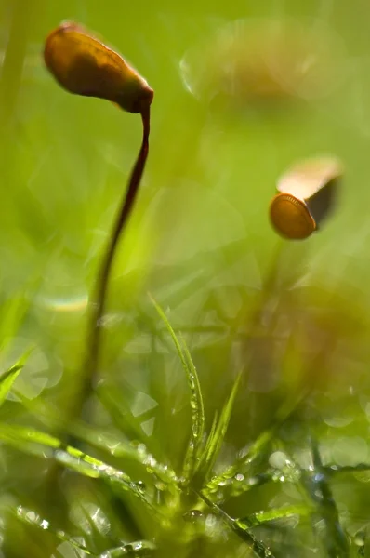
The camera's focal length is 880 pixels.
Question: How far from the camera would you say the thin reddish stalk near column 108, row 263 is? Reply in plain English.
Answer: Looks like 0.035 m.

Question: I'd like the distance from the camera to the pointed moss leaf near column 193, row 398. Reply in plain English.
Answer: Somewhere near 0.033 m.

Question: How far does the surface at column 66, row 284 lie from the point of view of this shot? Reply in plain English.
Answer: About 0.045 m.

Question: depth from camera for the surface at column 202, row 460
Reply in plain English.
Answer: Roughly 0.032 m from the viewpoint.

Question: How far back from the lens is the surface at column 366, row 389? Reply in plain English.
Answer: Roughly 0.042 m.

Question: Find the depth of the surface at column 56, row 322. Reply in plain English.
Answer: Its depth is about 0.042 m.

